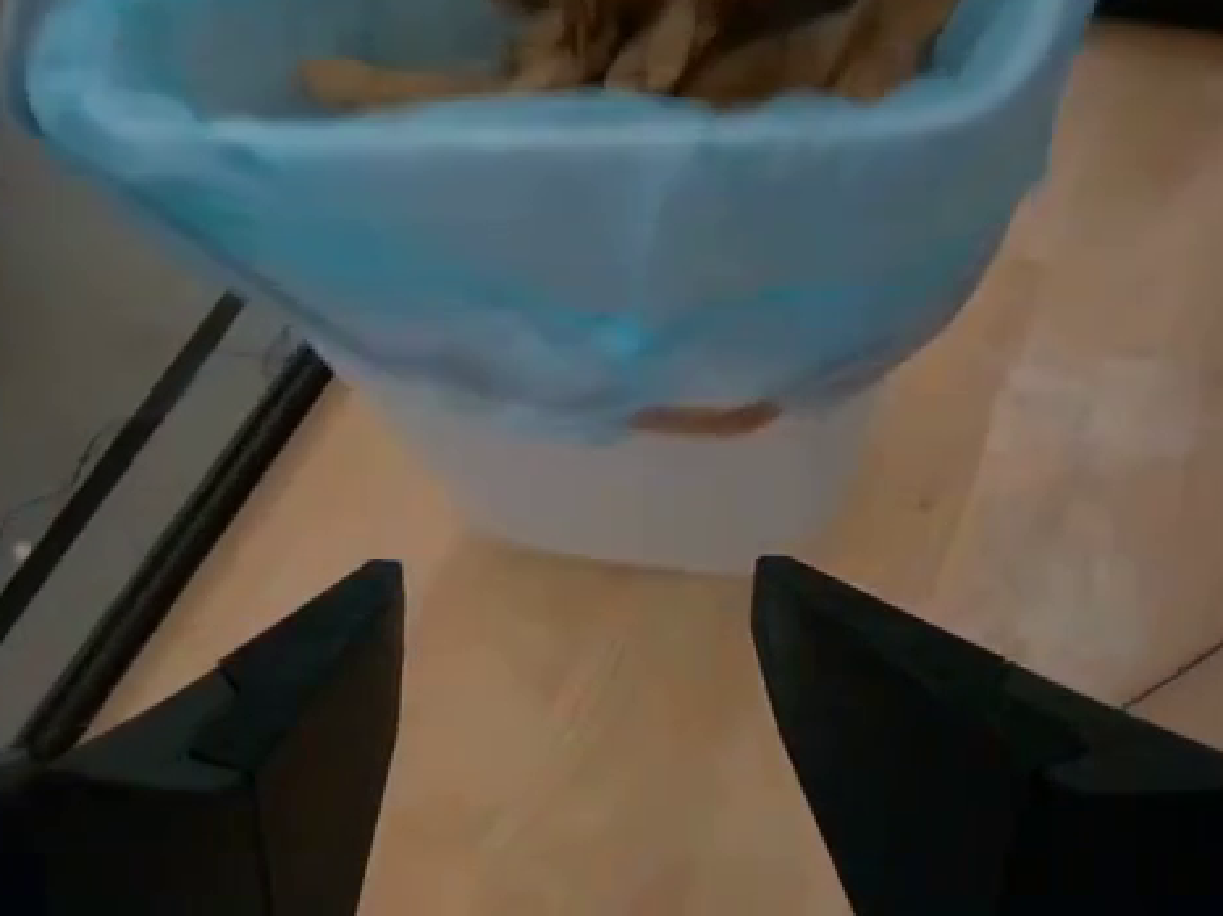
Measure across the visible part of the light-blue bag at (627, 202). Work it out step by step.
Physical span ≈ 19.5 cm
Edge pixels: (132, 202), (1016, 202)
Span in the image = 1016 - 132 = 884 px
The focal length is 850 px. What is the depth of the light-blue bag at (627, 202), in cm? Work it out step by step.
Depth = focal length · physical span / span in the image = 850 · 19.5 / 884 = 18.8 cm
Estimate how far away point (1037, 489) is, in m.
0.39
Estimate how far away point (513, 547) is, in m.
0.44
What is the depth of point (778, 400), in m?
0.20
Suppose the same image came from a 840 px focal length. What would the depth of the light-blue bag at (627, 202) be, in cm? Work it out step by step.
Depth = focal length · physical span / span in the image = 840 · 19.5 / 884 = 18.5 cm
